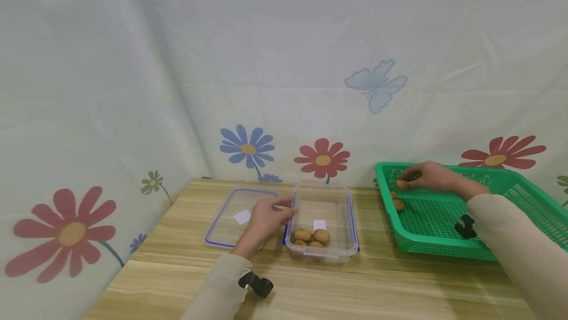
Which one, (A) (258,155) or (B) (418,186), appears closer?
(B) (418,186)

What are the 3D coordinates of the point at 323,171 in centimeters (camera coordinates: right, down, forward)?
(9.8, 3.1, 62.9)

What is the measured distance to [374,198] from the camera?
2.038 ft

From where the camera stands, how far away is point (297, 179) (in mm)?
664

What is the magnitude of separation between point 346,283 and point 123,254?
0.478 meters

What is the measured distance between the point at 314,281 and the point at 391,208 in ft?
0.735

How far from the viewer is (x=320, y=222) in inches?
21.61

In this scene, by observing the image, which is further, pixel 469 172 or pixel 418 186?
pixel 469 172

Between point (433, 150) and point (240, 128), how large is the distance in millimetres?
497

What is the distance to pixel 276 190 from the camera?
0.647m

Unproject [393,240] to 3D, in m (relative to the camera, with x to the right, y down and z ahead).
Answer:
(0.241, 0.203, 0.502)

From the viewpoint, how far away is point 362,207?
59.3 cm

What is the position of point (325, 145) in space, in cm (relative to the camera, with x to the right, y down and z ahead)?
(9.4, -4.6, 56.4)

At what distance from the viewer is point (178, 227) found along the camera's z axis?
21.19 inches

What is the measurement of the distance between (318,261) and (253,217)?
0.575 ft

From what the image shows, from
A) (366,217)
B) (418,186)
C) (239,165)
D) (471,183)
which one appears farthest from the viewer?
(239,165)

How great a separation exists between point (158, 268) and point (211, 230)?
0.422 ft

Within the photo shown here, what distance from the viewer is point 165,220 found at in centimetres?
55.9

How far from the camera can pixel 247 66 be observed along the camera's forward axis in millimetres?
449

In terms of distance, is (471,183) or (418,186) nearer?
(471,183)

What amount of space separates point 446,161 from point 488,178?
119mm

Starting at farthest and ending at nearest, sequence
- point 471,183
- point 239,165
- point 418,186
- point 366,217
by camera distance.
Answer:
point 239,165, point 366,217, point 418,186, point 471,183

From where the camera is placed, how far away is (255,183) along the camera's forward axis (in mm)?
692
